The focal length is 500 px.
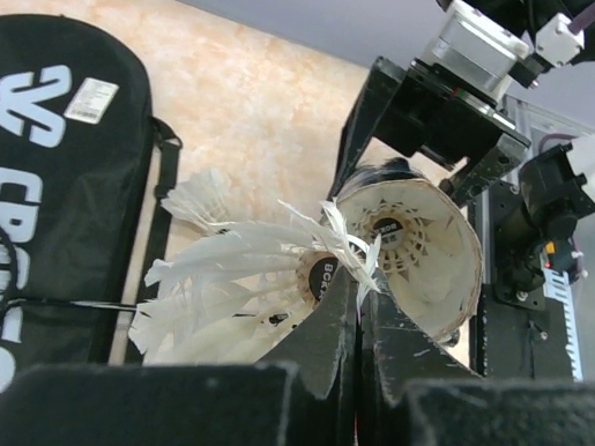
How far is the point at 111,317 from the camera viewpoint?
0.473 meters

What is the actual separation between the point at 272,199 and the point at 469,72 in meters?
0.357

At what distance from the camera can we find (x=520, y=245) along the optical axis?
601 millimetres

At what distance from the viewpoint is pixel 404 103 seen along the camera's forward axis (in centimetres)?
35.0

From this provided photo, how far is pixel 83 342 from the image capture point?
457mm

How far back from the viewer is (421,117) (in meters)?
0.352

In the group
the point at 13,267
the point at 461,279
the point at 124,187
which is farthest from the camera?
the point at 124,187

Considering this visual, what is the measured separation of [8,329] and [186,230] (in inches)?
6.98

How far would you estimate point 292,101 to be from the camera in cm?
69.3

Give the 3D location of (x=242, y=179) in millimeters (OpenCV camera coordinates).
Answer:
(-63, -51, 600)

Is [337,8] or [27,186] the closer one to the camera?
[27,186]

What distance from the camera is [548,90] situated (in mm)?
797

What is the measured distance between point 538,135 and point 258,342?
2.516 ft

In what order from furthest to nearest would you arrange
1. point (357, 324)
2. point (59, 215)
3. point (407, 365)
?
point (59, 215), point (357, 324), point (407, 365)

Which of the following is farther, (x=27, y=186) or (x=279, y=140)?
(x=279, y=140)

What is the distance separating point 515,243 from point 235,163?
0.363 m

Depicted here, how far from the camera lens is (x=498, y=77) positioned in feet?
0.844

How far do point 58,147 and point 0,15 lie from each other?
0.200 metres

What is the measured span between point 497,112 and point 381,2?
514mm

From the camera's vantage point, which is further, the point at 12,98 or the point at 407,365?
the point at 12,98

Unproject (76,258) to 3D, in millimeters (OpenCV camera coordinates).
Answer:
(-203, 32, 492)

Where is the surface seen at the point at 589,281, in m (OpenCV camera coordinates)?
(0.398, 0.080, 0.636)

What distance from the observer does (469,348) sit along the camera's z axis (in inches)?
21.52
